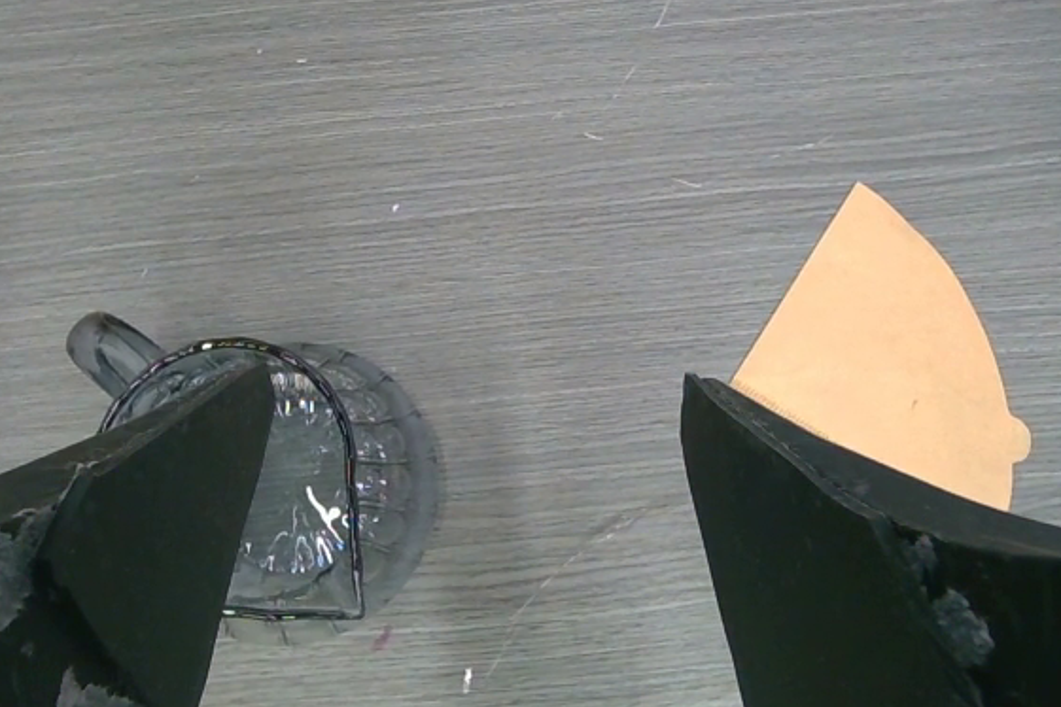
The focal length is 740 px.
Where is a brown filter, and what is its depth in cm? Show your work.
Pixel: (889, 354)
Opposite edges: (793, 283), (1027, 429)
Span in pixels = sqrt((1027 - 793)^2 + (429 - 283)^2) = 276 px
Physical span: about 10.8 cm
Distance = focal length * physical span / span in pixels = 740 * 10.8 / 276 = 29.0 cm
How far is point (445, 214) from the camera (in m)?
0.328
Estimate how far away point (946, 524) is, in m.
0.075
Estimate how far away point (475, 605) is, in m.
0.280
